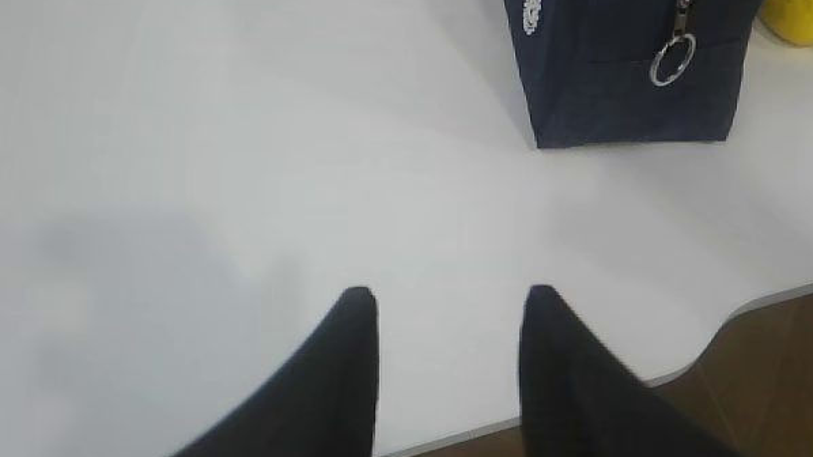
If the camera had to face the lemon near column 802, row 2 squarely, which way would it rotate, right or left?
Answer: right
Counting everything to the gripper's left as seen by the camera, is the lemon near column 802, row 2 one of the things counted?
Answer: no
